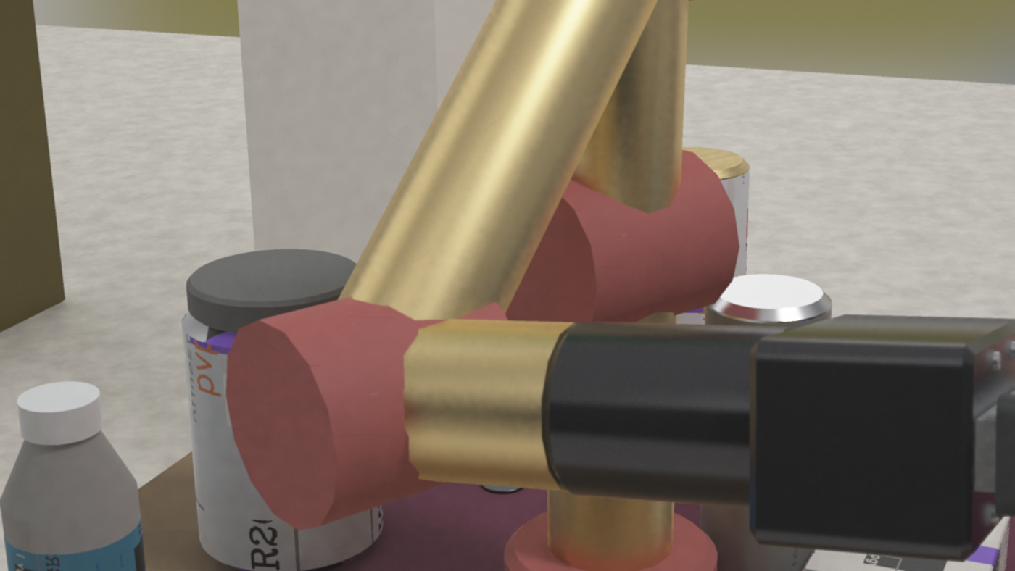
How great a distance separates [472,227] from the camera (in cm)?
53.9

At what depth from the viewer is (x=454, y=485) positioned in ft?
2.74

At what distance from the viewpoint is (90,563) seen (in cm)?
61.4

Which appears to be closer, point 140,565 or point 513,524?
point 140,565

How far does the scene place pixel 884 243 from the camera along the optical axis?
354.6 cm

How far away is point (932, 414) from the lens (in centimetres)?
41.6

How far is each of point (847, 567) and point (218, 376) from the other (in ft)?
0.92

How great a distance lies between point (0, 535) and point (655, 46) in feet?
6.33

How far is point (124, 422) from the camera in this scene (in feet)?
8.86

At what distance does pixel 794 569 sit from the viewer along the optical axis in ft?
2.35

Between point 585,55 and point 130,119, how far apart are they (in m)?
4.42

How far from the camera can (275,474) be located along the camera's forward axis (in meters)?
0.53

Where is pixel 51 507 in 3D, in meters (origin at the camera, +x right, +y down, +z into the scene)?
(-0.167, 0.081, 0.607)

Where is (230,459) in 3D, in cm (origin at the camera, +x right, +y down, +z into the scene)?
(-12.2, 7.6, 72.7)

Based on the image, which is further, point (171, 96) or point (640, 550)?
point (171, 96)

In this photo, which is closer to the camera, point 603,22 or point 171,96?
point 603,22

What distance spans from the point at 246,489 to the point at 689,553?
196 millimetres

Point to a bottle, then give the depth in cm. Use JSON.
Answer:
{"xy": [69, 488], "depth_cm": 60.8}
